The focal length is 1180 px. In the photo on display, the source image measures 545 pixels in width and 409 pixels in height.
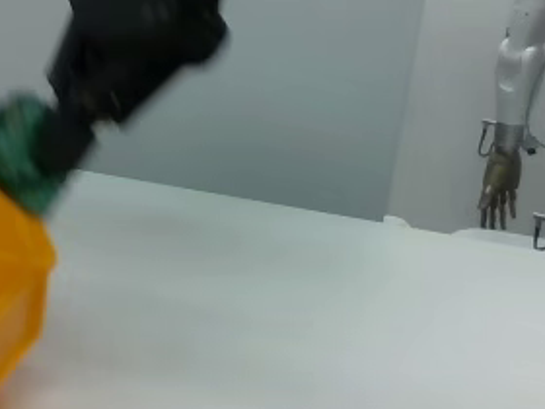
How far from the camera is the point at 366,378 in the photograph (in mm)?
611

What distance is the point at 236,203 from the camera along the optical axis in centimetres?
84.5

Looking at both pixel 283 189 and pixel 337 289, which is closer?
pixel 337 289

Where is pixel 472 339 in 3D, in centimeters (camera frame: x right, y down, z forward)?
(10.8, 7.4, 67.8)

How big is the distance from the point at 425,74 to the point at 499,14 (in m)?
0.189

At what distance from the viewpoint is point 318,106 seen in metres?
0.912

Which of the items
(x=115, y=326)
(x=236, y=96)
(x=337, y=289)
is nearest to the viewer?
(x=115, y=326)

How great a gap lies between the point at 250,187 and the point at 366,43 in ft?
0.466

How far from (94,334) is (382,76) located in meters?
0.384

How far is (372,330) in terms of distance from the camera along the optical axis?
669 millimetres

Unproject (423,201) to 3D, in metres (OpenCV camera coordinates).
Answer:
(0.320, -0.007, 2.608)

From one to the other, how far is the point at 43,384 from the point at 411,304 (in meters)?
0.251

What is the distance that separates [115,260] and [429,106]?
6.236ft

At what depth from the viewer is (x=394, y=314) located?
0.695 meters

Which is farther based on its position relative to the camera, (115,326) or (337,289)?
(337,289)

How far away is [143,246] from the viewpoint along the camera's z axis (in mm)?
736

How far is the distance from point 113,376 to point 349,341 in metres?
0.143

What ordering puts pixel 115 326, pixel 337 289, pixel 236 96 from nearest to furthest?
pixel 115 326 → pixel 337 289 → pixel 236 96

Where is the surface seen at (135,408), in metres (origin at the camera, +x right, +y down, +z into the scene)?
(-0.062, 0.093, 0.542)

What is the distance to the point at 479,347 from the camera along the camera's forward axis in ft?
2.201

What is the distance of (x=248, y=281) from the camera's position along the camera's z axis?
0.710 meters

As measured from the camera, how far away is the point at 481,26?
8.140 ft
